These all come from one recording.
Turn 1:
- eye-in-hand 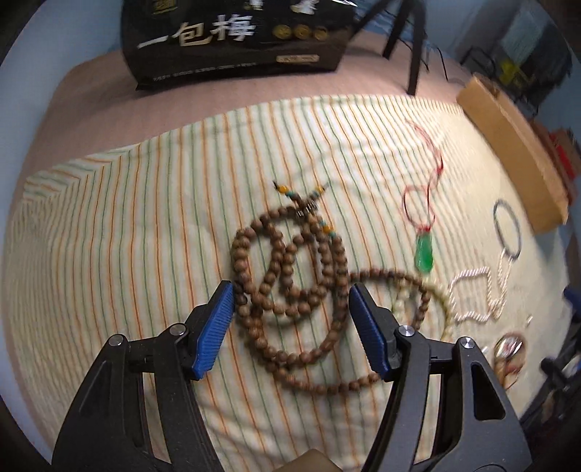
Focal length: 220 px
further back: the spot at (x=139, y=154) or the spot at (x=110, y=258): The spot at (x=139, y=154).
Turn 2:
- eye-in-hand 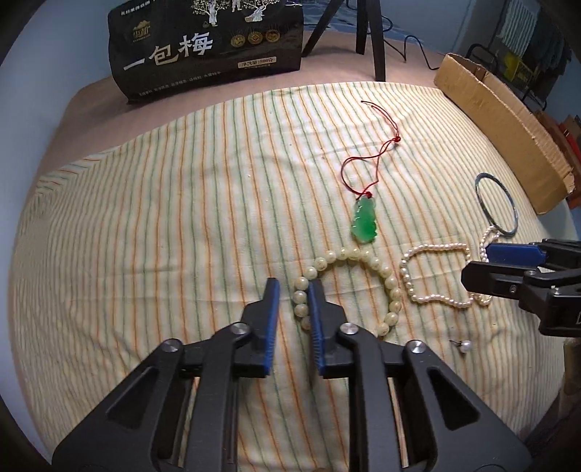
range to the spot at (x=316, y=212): 5.6 inches.
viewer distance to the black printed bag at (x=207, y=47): 6.9 inches.
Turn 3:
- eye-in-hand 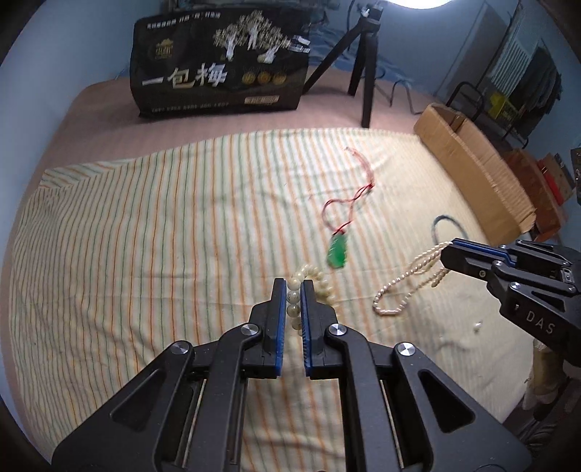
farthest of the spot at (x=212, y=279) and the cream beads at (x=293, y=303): The spot at (x=212, y=279).
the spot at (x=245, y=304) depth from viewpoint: 6.2 inches.
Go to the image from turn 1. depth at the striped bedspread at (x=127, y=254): 4.5 inches.
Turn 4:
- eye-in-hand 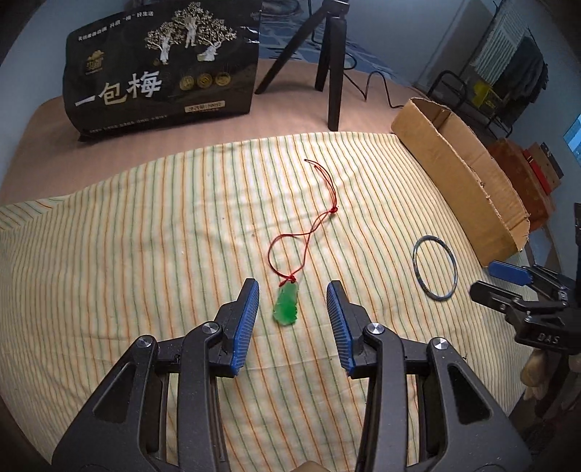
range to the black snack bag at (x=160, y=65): 6.2 inches.
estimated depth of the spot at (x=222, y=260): 6.2 inches.
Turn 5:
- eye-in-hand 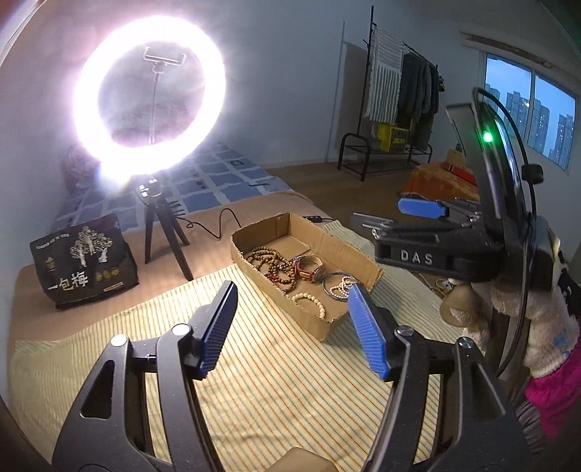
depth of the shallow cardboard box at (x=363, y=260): 16.3 inches.
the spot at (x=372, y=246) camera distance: 21.3 inches.
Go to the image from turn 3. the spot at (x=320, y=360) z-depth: 2.8 inches.
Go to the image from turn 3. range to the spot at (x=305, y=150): 9.7 inches.
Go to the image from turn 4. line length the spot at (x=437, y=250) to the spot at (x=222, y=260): 8.4 inches.
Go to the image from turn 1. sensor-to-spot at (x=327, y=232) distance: 5.4 inches.
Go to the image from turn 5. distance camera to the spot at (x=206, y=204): 27.0 inches.
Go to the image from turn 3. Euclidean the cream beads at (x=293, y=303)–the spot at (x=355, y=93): 16.4 inches.
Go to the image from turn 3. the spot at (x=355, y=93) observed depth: 14.6 inches.
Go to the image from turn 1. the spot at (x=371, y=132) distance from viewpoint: 7.0 inches.
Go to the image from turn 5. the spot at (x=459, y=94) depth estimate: 75.0 inches.
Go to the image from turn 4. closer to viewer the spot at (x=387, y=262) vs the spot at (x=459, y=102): The spot at (x=387, y=262).
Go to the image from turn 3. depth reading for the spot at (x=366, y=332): 6.3 inches.
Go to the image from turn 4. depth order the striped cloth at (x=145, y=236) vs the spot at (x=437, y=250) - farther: The spot at (x=437, y=250).
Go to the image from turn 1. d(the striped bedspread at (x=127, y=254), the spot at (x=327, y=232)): 5.1 inches.
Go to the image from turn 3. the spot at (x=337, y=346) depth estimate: 2.9 inches.
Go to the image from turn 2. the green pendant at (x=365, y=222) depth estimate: 5.4 inches.
